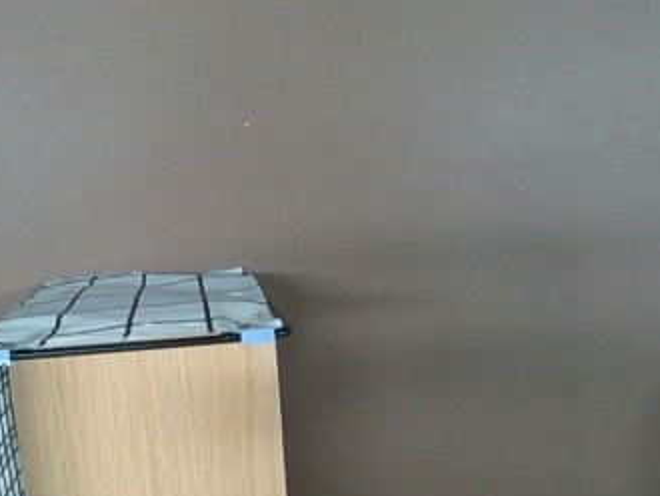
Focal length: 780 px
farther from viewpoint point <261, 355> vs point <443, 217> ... Point <443, 217>
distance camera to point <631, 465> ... 63.5 centimeters
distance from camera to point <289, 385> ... 58.3 centimeters
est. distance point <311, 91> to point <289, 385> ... 21.7 centimeters
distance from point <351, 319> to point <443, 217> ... 10.1 centimeters
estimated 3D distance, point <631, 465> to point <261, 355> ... 38.3 centimeters
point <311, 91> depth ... 57.2 centimeters
